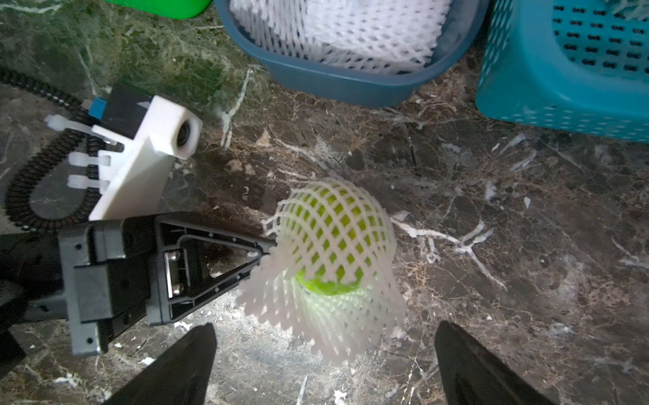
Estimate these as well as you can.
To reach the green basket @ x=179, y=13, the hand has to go left.
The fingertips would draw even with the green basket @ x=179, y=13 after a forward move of 7 in.
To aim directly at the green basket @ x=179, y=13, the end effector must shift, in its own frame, up.
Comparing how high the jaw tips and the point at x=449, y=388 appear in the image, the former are higher.
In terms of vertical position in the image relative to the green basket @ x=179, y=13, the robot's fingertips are further down.
